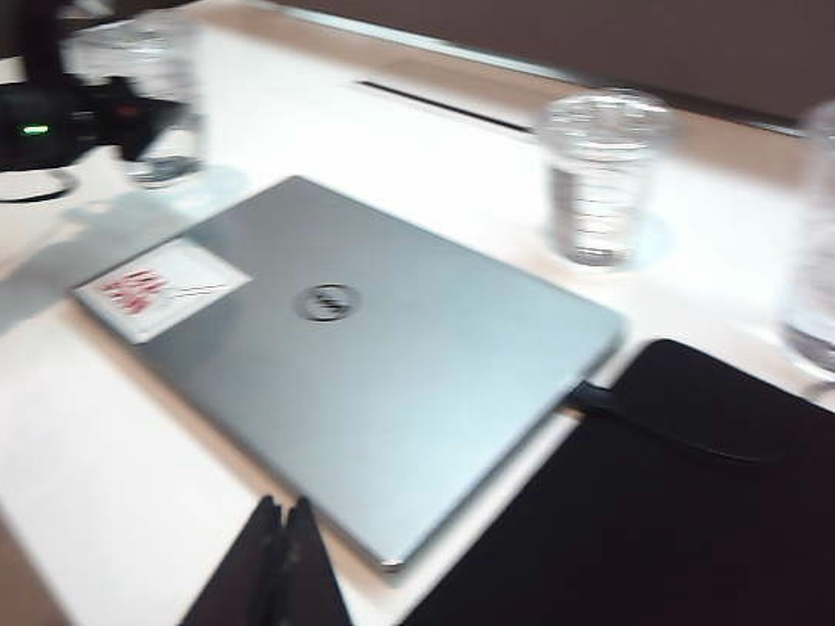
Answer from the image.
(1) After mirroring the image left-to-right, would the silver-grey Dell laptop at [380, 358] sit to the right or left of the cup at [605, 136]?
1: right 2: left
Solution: 1
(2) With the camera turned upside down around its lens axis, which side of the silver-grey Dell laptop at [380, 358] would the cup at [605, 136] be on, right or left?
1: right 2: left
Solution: 2
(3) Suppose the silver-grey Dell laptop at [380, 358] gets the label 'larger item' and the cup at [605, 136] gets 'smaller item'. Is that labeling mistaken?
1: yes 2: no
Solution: 2
